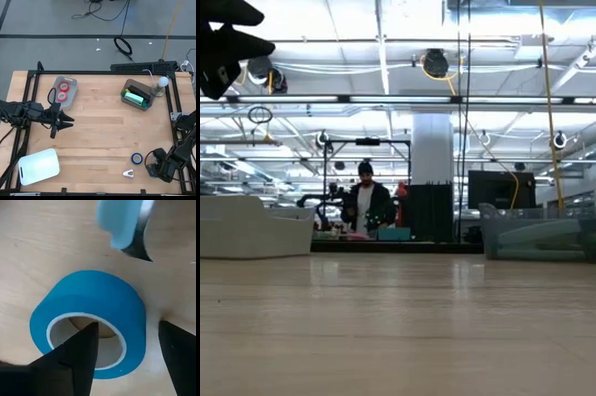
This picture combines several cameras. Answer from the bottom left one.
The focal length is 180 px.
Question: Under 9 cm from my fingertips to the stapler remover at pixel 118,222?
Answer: Yes

